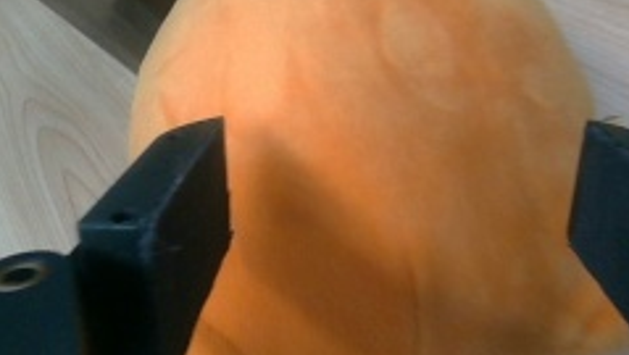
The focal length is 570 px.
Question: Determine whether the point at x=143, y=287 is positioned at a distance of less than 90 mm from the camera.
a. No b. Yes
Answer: b

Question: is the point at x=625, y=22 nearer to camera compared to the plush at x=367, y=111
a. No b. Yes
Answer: a

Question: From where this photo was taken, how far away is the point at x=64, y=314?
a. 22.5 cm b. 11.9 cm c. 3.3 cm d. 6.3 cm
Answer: d

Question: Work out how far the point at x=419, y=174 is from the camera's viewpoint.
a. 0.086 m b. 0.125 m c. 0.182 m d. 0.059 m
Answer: b

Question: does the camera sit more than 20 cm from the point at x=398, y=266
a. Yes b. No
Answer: b

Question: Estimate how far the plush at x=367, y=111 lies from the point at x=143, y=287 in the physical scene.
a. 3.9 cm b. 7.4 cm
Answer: b

